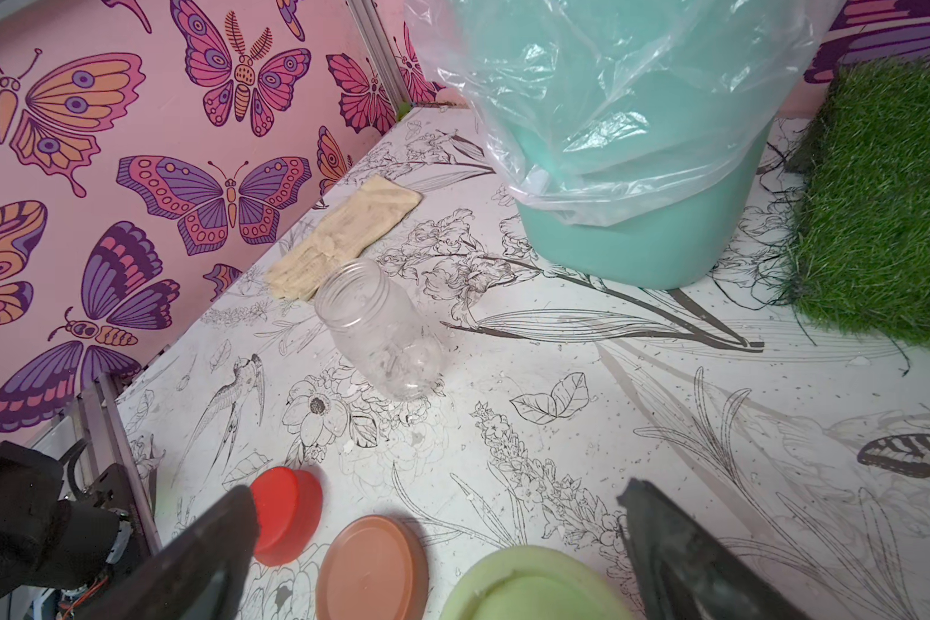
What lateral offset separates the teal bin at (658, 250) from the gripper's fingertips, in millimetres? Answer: About 173 millimetres to the right.
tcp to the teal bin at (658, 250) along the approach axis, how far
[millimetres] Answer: 221 millimetres from the fingertips.
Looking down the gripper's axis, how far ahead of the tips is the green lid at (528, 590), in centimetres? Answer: Still 2.0 centimetres.
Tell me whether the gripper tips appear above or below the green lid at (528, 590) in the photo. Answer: The gripper tips appear above the green lid at (528, 590) in the photo.
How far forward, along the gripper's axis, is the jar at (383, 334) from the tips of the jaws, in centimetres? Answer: 19.2 centimetres forward.
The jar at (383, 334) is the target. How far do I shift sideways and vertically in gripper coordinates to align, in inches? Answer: The gripper should go 1.8 inches to the left and 2.9 inches down.
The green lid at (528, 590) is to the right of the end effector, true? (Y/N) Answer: Y
